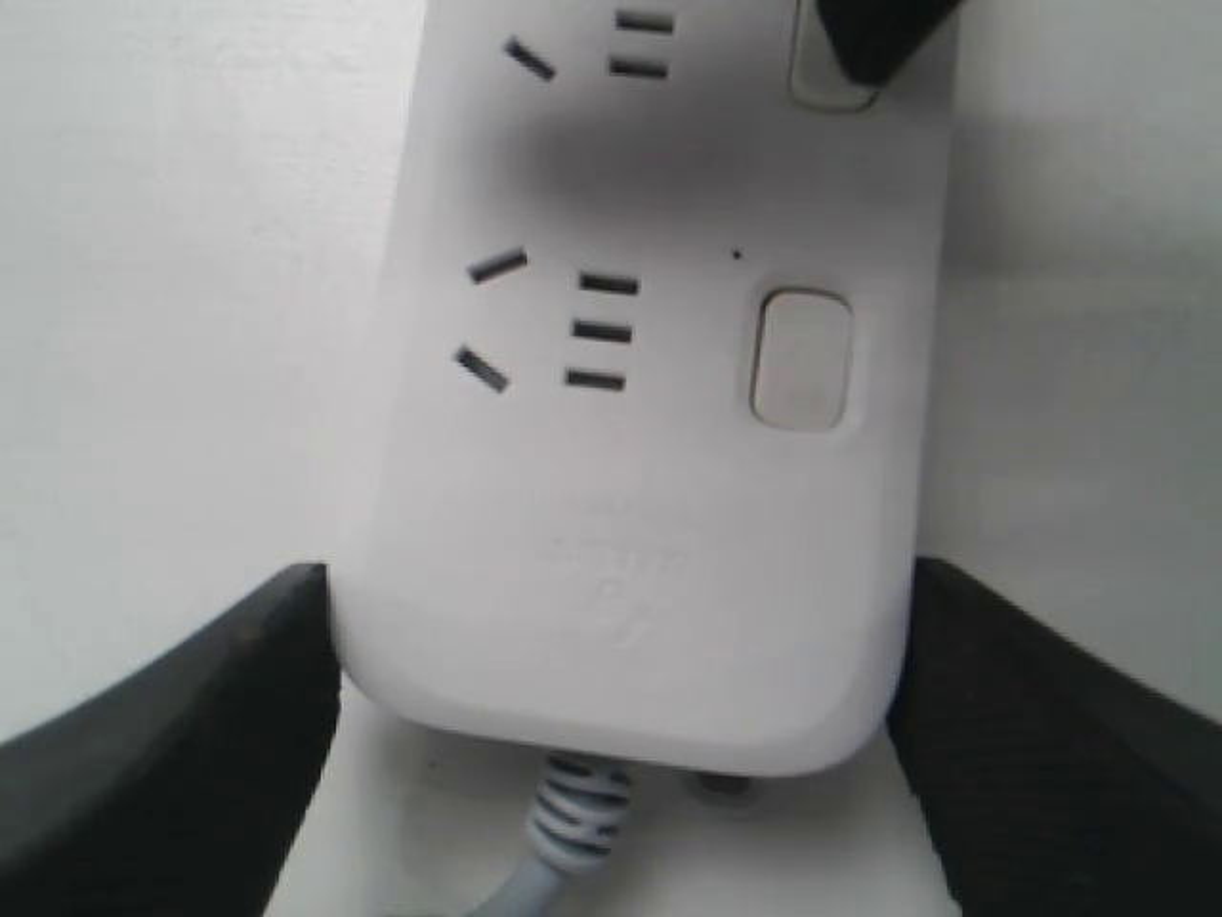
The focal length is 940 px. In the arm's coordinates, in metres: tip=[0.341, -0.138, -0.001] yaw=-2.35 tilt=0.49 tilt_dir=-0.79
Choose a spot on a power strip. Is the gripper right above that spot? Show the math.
Power strip: pixel (634, 535)
Spot straight below the gripper: (620, 666)
Offset right in the picture ≈ 0.002 m
Offset up in the picture ≈ 0.016 m
Picture right, in the arm's axes = (cos(yaw), sin(yaw)) = (cos(-2.35), sin(-2.35)) = (-0.703, -0.711)
Picture up, in the arm's axes = (-sin(yaw), cos(yaw)) = (0.711, -0.703)
Move = offset right × picture right + offset up × picture up = 0.002 × (-0.703, -0.711) + 0.016 × (0.711, -0.703) = (0.010, -0.013) m
Target = tip + move = (0.341, -0.138) + (0.010, -0.013) = (0.351, -0.151) m
Length of the move = √(0.010² + (-0.013)²) = 0.016 m
Lined up (within 0.02 m)? 0.016 < 0.02, so yes
